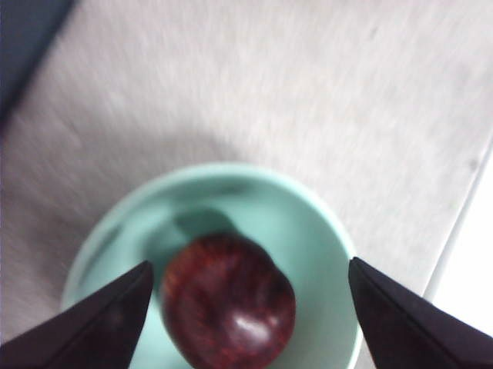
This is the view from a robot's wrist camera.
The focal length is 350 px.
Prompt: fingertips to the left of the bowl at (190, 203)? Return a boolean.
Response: false

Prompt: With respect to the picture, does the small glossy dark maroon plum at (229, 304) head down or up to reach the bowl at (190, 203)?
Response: up

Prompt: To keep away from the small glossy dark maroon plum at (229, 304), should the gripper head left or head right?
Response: right

